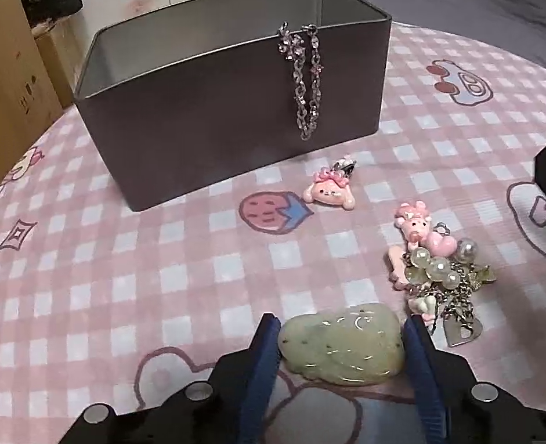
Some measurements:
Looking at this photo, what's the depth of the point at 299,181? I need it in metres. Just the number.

0.171

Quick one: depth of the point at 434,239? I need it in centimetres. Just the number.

12.9

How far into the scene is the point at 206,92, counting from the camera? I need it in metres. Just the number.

0.140

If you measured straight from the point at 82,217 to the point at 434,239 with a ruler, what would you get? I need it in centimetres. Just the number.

17.2

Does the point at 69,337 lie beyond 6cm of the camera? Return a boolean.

true

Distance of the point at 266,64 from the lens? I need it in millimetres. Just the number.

140

